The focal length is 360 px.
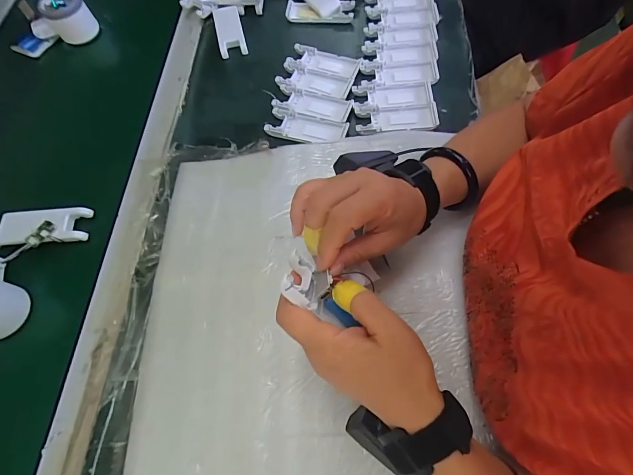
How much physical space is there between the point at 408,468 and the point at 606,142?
0.846 feet

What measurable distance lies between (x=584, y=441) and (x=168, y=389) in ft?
1.10

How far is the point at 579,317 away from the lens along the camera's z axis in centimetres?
20.1

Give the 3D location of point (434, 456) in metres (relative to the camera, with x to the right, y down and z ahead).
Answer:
(0.076, 0.139, 0.223)

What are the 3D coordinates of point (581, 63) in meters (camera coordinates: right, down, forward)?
(0.232, -0.152, 0.294)

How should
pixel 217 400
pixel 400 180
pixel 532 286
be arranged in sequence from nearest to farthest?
pixel 532 286 < pixel 400 180 < pixel 217 400

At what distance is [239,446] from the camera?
1.088 feet

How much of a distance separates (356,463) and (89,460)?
0.24 m

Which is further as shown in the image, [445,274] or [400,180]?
[445,274]

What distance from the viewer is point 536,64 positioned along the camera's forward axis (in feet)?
3.18

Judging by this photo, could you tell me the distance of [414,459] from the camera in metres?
0.23

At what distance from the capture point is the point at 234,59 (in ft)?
1.80

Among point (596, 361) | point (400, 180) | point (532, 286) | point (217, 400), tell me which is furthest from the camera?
point (217, 400)

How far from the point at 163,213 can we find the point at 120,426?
221mm

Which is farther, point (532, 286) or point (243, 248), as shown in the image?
point (243, 248)

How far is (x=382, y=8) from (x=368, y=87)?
0.16 metres

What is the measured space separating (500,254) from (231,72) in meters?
0.45

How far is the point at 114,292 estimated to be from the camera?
404mm

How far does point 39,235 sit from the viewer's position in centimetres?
42.9

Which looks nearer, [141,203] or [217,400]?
[217,400]

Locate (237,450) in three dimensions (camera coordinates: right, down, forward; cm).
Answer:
(-6.9, 19.1, 33.1)

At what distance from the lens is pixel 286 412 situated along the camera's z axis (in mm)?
337

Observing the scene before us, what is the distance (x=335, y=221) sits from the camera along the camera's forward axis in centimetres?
25.1
